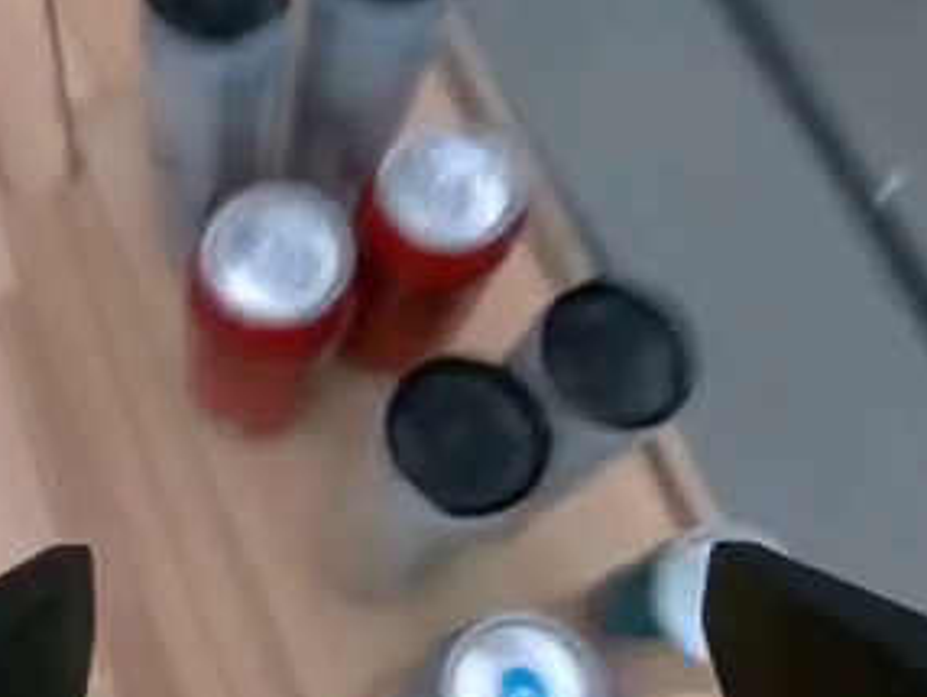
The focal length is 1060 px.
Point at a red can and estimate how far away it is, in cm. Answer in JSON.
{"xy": [273, 267], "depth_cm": 38.0}
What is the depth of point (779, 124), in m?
1.715
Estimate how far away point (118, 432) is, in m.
0.526
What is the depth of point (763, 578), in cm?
9.5
